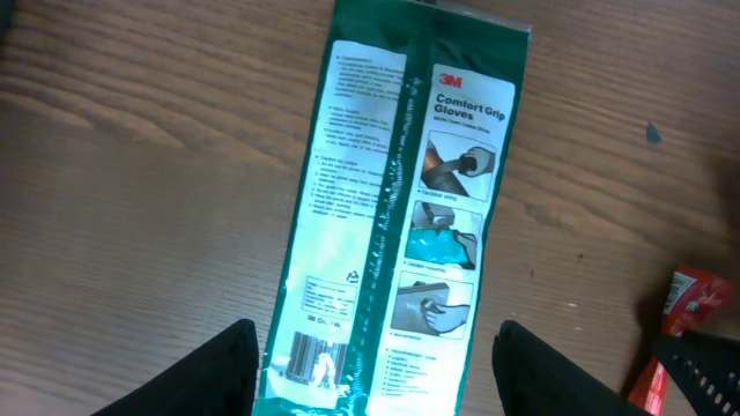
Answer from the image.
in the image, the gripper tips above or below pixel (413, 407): above
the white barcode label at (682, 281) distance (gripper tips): 27.6 cm
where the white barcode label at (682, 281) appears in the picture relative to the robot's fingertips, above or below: above
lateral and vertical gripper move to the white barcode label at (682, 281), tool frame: 21.9 cm right; 8.9 cm down
